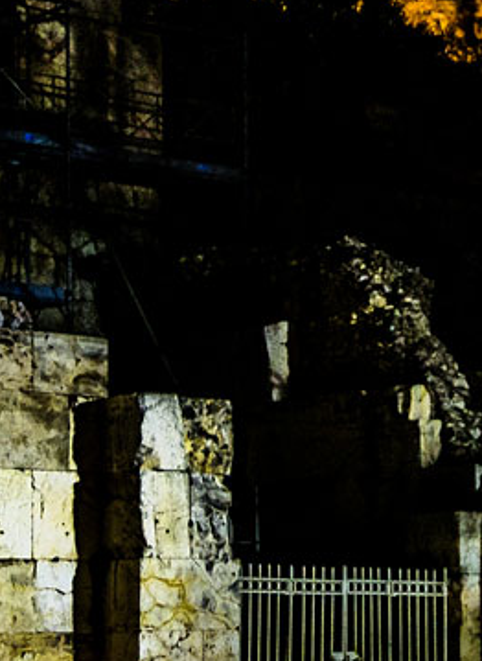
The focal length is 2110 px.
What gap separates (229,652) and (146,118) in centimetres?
610

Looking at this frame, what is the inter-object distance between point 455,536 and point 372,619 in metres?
1.03

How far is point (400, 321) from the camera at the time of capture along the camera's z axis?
16430 millimetres

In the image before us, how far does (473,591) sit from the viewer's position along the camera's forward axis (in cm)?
1495

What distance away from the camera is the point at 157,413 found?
13.2 m

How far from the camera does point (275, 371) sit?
17.0 metres

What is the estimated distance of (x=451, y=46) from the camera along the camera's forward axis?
3530 cm

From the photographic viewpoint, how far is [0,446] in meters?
13.0

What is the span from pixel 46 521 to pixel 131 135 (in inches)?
211

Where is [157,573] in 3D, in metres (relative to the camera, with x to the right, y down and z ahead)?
(-0.51, 1.48, 13.13)

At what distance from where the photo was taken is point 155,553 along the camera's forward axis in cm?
1314

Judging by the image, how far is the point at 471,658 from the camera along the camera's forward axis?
586 inches

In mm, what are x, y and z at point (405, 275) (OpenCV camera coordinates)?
(1321, -440, 16897)

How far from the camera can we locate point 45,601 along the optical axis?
13.0 metres

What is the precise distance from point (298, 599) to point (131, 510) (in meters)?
3.01

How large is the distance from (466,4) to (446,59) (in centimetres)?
450

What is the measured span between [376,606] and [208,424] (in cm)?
188

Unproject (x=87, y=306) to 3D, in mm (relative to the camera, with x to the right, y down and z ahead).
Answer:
(-1251, -199, 17314)
